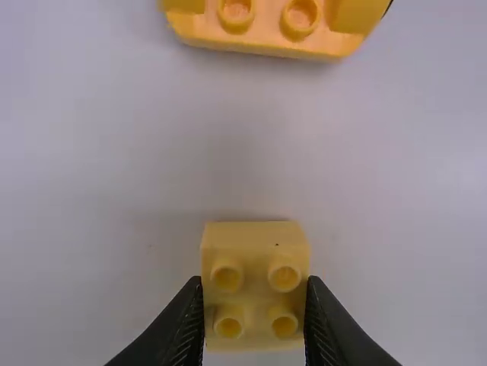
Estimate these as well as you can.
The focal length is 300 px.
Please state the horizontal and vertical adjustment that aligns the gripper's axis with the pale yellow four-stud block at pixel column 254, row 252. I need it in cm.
0.1 centimetres to the right, then 2.0 centimetres up
